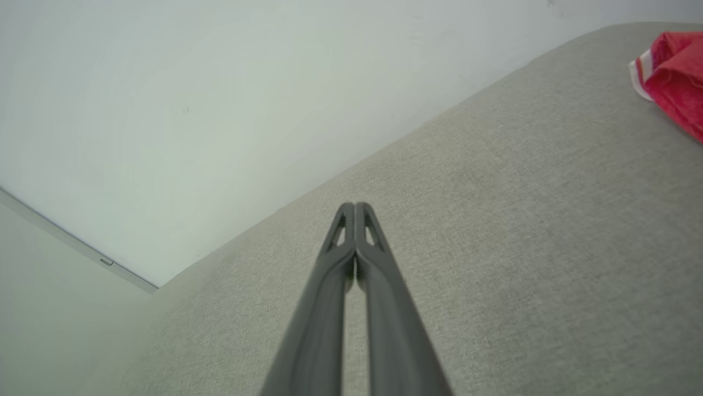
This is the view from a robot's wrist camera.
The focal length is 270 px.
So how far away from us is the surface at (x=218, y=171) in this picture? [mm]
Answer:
That's 693 mm.
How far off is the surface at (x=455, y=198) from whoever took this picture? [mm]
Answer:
The depth is 254 mm.
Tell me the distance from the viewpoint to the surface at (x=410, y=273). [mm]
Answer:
Its depth is about 222 mm.
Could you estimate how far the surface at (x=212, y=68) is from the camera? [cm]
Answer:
Its depth is about 55.5 cm.
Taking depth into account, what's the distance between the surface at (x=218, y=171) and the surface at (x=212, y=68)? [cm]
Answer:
About 25.0 cm.
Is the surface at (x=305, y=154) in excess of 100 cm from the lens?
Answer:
No.
